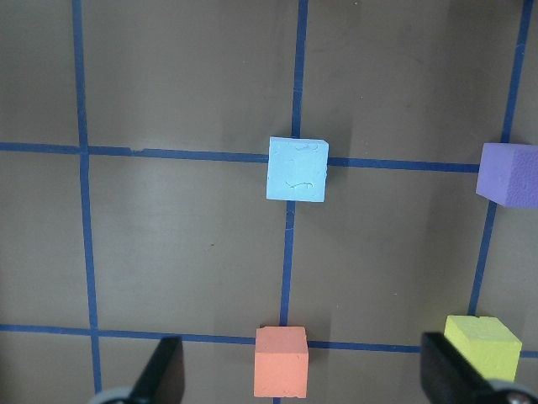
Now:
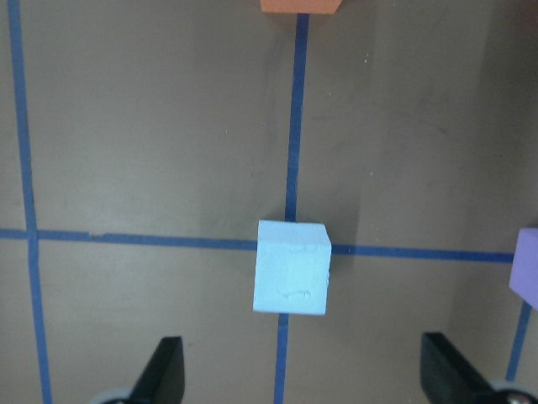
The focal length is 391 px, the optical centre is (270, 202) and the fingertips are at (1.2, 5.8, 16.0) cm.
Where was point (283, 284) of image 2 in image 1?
[290, 177]
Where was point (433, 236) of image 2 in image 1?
[412, 150]
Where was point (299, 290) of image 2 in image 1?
[303, 182]
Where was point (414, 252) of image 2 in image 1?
[397, 164]
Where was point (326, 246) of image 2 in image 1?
[324, 144]
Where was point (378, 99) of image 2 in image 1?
[366, 35]
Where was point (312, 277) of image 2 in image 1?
[313, 171]
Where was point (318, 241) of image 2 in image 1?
[318, 143]
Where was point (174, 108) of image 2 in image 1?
[202, 44]
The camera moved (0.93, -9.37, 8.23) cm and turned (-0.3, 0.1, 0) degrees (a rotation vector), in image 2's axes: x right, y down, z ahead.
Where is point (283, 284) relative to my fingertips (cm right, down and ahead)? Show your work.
In image 1: (290, 177)
Lens distortion: small
With the camera's turn undone = (290, 177) rotated by (0.3, -0.1, 0) degrees = (289, 175)
Shift in y = 175 - 284 = -109 px
Pixels from centre = 175 - 202 = -27 px
Depth = (focal length × move down - pixels from centre × move ahead) / shift = (391 × (-9.37) - (-27) × 8.23) / (-109) = (-3663.67 - (-222.21)) / (-109) = -3441.46 / (-109) = 31.6 cm
Right of the camera = (x - centre x) × depth / focal length = (283 - 270) × 31.6 / 391 = 1.1 cm
Down from the camera = (y - centre y) × depth / focal length = (284 - 202) × 31.6 / 391 = 6.6 cm
Offset = (right, down, depth) - fingertips = (1.1, 6.6, 31.6) - (1.2, 5.8, 16.0) = (-0.1, 0.8, 15.6) cm
Between the fingers? no
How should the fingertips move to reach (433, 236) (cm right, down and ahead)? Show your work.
In image 1: (412, 150)
Lens distortion: small
With the camera's turn undone = (412, 150) rotated by (0.3, -0.1, 0) degrees = (411, 148)
Shift in y = 148 - 236 = -88 px
Pixels from centre = 148 - 202 = -54 px
Depth = (focal length × move down - pixels from centre × move ahead) / shift = (391 × (-9.37) - (-54) × 8.23) / (-88) = (-3663.67 - (-444.42)) / (-88) = -3219.25 / (-88) = 36.6 cm
Right of the camera = (x - centre x) × depth / focal length = (433 - 270) × 36.6 / 391 = 15.3 cm
Down from the camera = (y - centre y) × depth / focal length = (236 - 202) × 36.6 / 391 = 3.2 cm
Offset = (right, down, depth) - fingertips = (15.3, 3.2, 36.6) - (1.2, 5.8, 16.0) = (14.1, -2.6, 20.6) cm
Between the fingers? no
